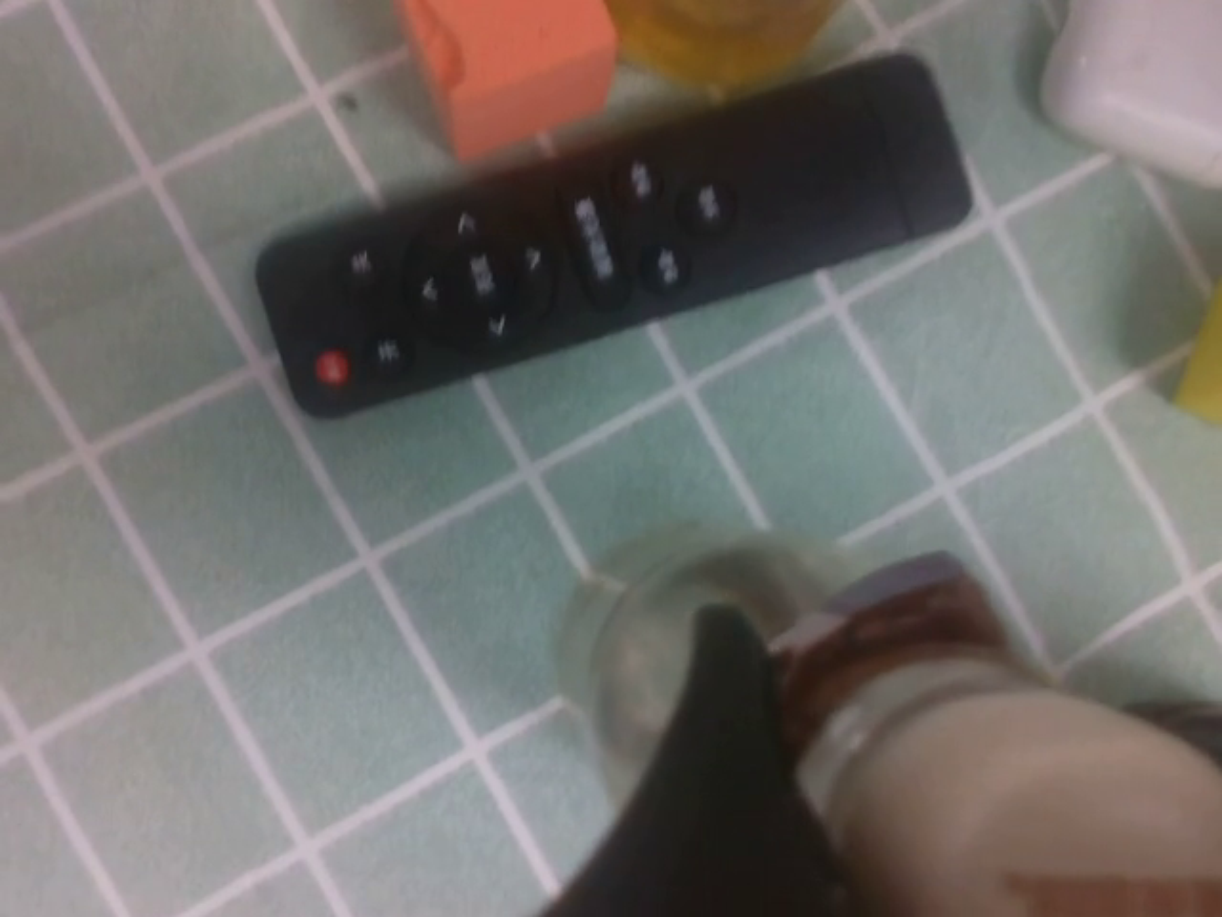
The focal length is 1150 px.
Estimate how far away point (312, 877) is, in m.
0.25
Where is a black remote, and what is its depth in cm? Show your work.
Position in the image: (409, 297)
Opposite edges: (275, 337), (952, 133)
Span in the image = √((952 − 275)² + (337 − 133)²) = 707 px
Real span ≈ 16.0 cm
Depth = focal length × real span ÷ span in the image = 1150 × 16.0 ÷ 707 = 26.0 cm
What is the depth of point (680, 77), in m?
0.27
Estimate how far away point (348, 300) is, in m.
0.25
